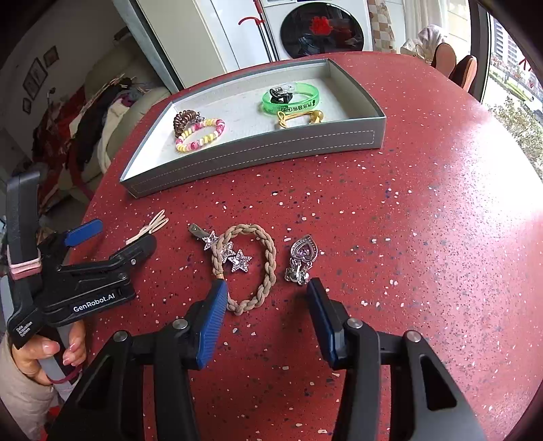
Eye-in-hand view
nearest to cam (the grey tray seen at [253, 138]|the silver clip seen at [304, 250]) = The silver clip.
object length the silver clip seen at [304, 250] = 3.3 cm.
